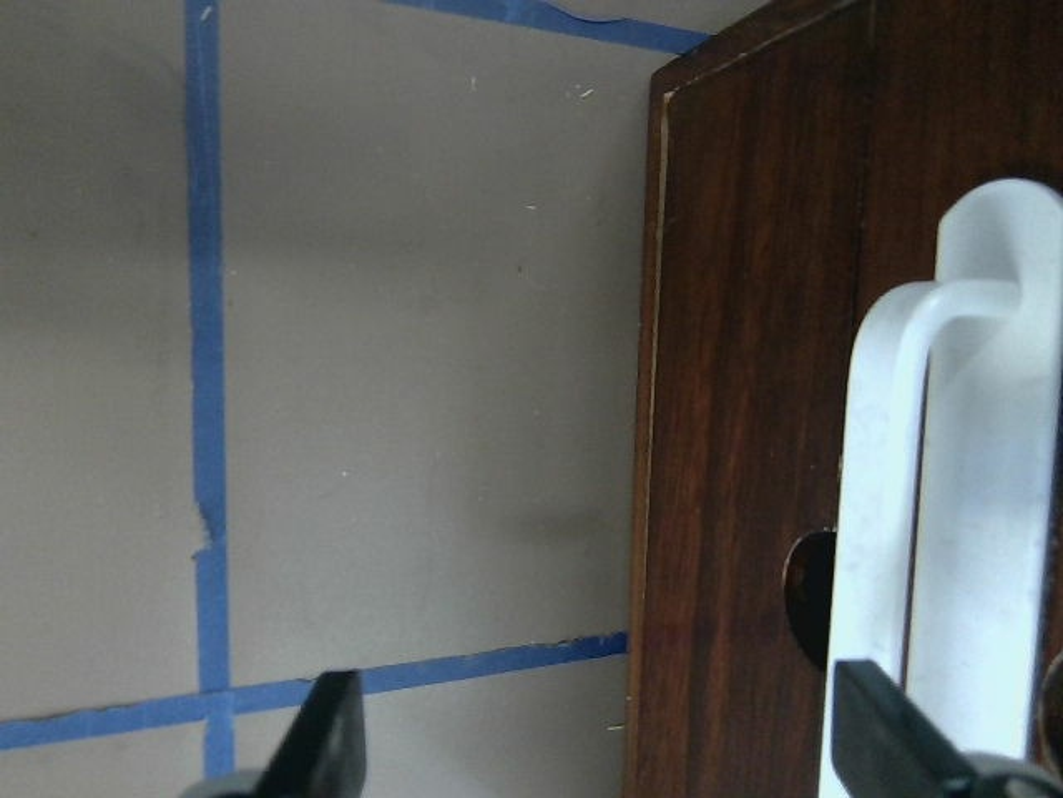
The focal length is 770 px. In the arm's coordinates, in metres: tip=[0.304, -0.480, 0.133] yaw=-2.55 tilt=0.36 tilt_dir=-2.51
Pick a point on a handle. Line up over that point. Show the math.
Handle: at (987, 316)
Going straight down, the gripper lands at: (442, 533)
Error right in the image ≈ 0.073 m
Error up in the image ≈ 0.075 m
Image right, in the arm's axes = (cos(yaw), sin(yaw)) = (cos(-2.55), sin(-2.55)) = (-0.830, -0.558)
Image up, in the arm's axes = (-sin(yaw), cos(yaw)) = (0.558, -0.830)
Move = error right · image right + error up · image up = 0.073 · (-0.830, -0.558) + 0.075 · (0.558, -0.830) = (-0.019, -0.103) m
Goal = tip + move = (0.304, -0.480) + (-0.019, -0.103) = (0.285, -0.583) m
Distance to move = √((-0.019)² + (-0.103)²) = 0.105 m
Lined up to begin with (within 0.02 m)? 0.105 ≥ 0.02, so no
